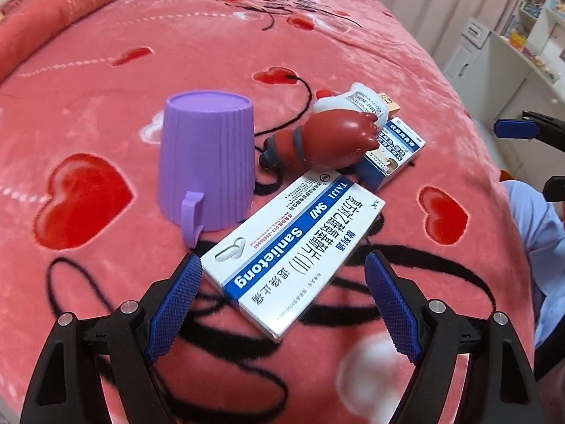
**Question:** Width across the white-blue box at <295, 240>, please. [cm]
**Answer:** Approx. 5.6 cm.

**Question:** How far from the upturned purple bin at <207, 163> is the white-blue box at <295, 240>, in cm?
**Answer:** Approx. 6.4 cm.

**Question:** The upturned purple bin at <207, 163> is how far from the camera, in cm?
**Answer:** Approx. 13.3 cm.

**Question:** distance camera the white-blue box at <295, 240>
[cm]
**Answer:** Approx. 13.2 cm.

